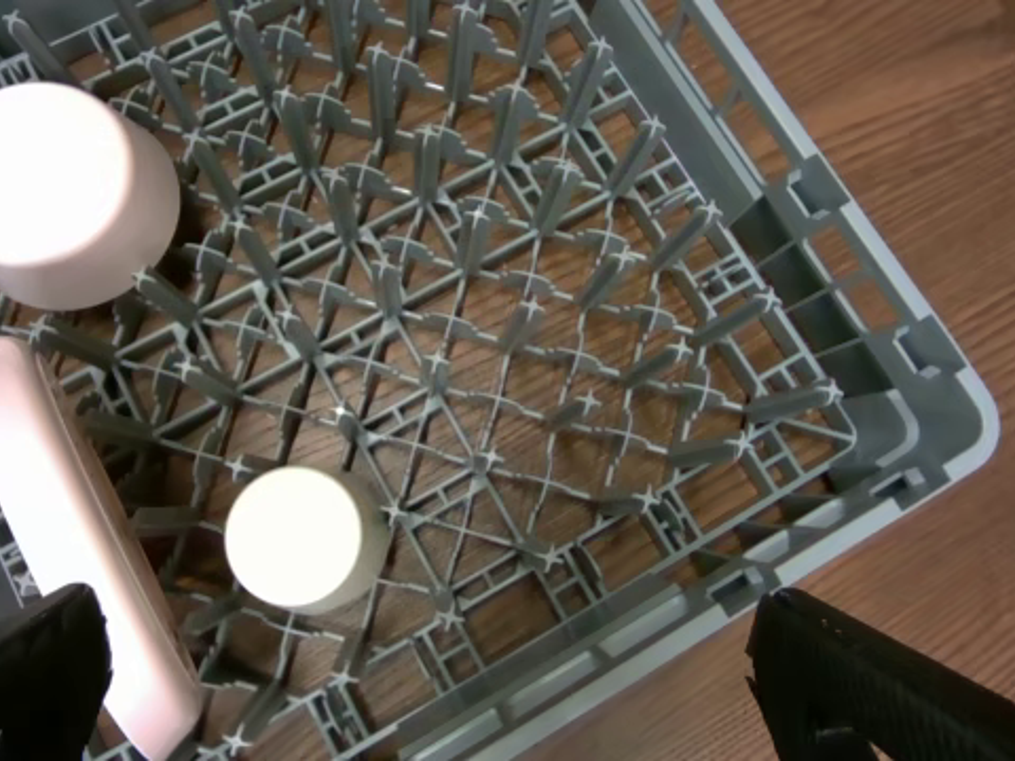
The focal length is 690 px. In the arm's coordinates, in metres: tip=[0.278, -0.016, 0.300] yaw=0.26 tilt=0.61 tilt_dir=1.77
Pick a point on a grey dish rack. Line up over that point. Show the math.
Grey dish rack: at (631, 457)
Going straight down, the gripper lands at: (407, 533)
Error right in the image ≈ 0.128 m
Error up in the image ≈ 0.043 m
Image right, in the arm's axes = (cos(yaw), sin(yaw)) = (cos(0.26), sin(0.26)) = (0.966, 0.257)
Image up, in the arm's axes = (-sin(yaw), cos(yaw)) = (-0.257, 0.966)
Move = error right * image right + error up * image up = 0.128 * (0.966, 0.257) + 0.043 * (-0.257, 0.966) = (0.113, 0.074) m
New position = tip + move = (0.278, -0.016) + (0.113, 0.074) = (0.391, 0.058) m
Length of the move = sqrt(0.113^2 + 0.074^2) = 0.135 m
Lined up before moving (within 0.02 m)? 0.135 >= 0.02, so no
